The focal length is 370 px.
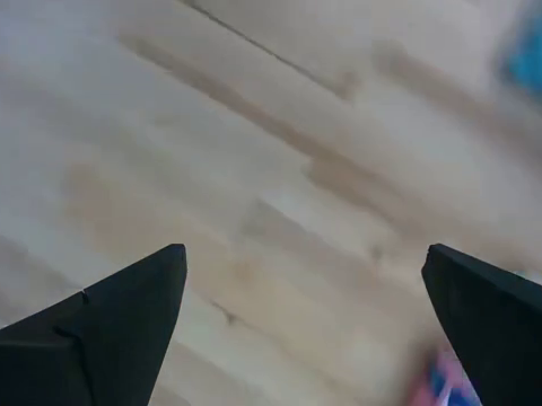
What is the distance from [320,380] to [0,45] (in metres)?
0.371

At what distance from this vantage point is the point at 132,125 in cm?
28.5

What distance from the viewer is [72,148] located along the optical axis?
11.65 inches

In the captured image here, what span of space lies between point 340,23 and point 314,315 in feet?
0.721

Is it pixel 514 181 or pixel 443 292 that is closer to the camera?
pixel 443 292

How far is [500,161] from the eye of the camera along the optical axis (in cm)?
25.1

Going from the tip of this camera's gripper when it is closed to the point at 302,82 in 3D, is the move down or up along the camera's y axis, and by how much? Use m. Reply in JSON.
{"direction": "up", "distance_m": 0.103}

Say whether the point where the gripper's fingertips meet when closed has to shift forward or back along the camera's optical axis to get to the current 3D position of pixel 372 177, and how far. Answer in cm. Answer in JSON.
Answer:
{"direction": "forward", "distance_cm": 15.8}

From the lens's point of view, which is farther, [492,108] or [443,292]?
[492,108]

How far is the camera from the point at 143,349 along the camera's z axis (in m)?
0.080

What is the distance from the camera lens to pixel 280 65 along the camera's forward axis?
25.9 cm

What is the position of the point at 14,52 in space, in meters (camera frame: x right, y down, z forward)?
(-0.197, -0.116, 0.285)

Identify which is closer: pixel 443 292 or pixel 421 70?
pixel 443 292

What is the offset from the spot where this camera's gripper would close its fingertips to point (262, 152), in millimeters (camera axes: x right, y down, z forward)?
(-19, -56, 166)

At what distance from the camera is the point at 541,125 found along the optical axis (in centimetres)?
24.0

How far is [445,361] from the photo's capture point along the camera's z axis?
0.920 feet

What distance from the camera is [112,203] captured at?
0.302 m

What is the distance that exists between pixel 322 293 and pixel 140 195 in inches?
6.51

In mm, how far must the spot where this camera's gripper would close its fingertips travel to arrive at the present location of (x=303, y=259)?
183

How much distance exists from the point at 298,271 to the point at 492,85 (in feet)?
0.625

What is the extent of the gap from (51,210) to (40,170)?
34mm

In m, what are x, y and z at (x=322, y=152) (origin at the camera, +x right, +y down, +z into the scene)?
(0.038, -0.037, 0.268)

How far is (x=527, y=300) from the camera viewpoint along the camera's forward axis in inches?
2.73

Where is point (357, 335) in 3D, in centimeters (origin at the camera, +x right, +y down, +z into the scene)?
(7.0, 10.8, 29.7)

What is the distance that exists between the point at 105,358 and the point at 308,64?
0.769 ft
